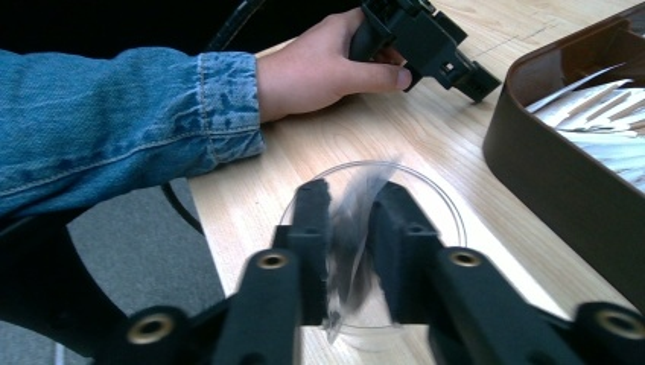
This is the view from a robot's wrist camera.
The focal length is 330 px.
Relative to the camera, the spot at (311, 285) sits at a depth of 7.7 cm.
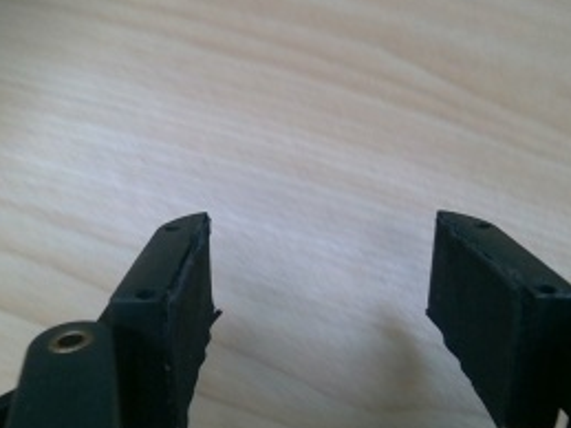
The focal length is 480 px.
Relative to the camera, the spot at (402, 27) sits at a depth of 17.0 cm.
